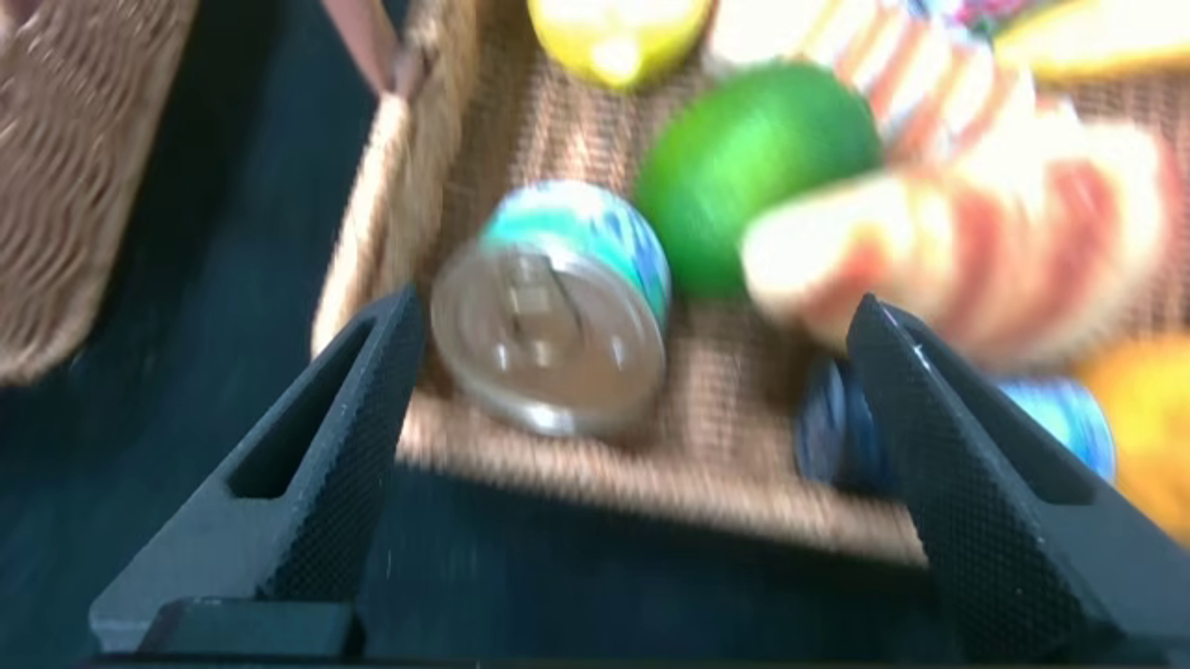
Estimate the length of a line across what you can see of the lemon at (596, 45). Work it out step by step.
Physical span ≈ 4.9 cm
Edges: (543, 45), (692, 45)
Apparent span = 692 - 543 = 149 px
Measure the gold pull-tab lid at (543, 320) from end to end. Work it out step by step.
Physical span ≈ 2.9 cm
Edges: (521, 253), (557, 363)
Apparent span = √((557 - 521)² + (363 - 253)²) = 116 px
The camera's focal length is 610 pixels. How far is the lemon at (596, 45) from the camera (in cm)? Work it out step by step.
Depth = focal length × physical span / apparent span = 610 × 4.9 / 149 = 20.1 cm
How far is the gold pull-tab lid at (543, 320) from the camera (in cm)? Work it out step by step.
Depth = focal length × physical span / apparent span = 610 × 2.9 / 116 = 15.2 cm
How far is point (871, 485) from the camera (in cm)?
17.2
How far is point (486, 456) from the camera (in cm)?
14.3
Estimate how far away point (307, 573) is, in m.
0.077
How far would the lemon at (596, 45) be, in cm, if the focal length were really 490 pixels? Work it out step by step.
Depth = focal length × physical span / apparent span = 490 × 4.9 / 149 = 16.1 cm
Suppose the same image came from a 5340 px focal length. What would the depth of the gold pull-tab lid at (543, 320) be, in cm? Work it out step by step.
Depth = focal length × physical span / apparent span = 5340 × 2.9 / 116 = 133.5 cm
